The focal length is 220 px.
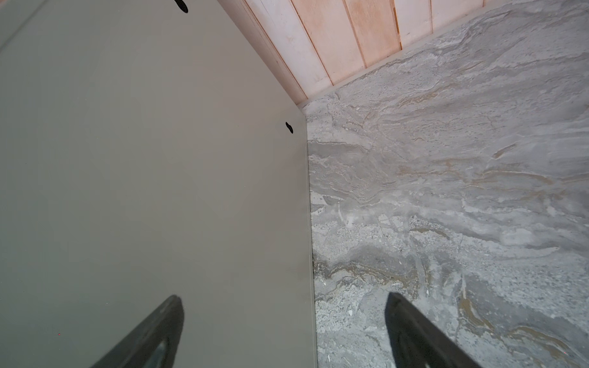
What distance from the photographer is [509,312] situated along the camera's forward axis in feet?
0.711

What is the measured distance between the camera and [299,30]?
15.72 inches

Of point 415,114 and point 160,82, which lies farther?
point 415,114

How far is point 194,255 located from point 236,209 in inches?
2.51

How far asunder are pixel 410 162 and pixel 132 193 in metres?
0.326

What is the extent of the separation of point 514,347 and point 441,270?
0.072 meters

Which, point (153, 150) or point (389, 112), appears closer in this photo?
point (153, 150)

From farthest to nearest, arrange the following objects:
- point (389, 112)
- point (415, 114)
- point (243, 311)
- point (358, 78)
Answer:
point (358, 78) > point (389, 112) > point (415, 114) > point (243, 311)

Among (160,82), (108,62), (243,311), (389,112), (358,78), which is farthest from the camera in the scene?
(358,78)

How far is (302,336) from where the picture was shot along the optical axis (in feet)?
0.871

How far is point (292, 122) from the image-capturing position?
1.298 ft

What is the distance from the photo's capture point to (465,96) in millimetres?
312

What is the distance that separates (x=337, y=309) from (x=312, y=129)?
301 mm

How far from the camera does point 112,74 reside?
143 millimetres

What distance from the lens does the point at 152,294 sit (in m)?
0.133

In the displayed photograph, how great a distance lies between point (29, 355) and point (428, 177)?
1.203 feet

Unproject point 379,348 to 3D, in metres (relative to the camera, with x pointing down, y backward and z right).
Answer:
(0.176, -0.253, 0.096)

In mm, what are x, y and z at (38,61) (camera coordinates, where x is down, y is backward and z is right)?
(-65, -111, -143)

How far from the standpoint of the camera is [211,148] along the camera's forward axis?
0.208 m

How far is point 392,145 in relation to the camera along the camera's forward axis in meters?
0.341

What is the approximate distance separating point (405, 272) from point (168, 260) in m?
0.258

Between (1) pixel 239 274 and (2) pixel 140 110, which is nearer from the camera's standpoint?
(2) pixel 140 110

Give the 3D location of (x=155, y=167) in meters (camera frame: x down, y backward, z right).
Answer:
(-0.011, -0.154, -0.104)
